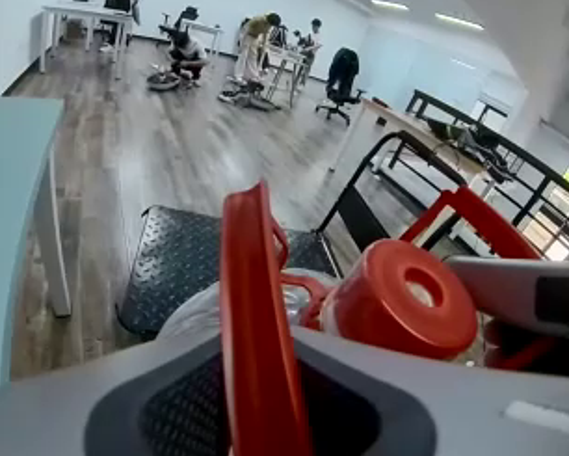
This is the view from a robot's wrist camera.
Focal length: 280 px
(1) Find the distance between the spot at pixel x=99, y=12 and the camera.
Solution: It's roughly 2.098m from the lens.
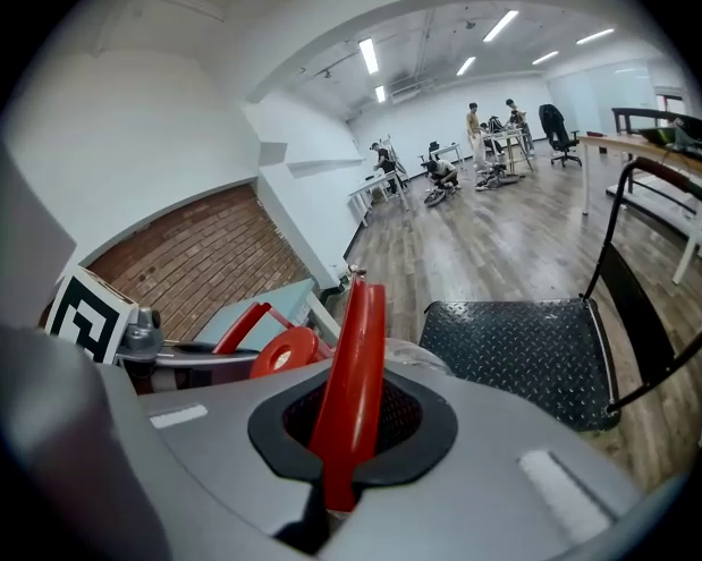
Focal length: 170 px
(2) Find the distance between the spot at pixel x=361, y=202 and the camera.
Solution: It's roughly 3.889m from the lens.
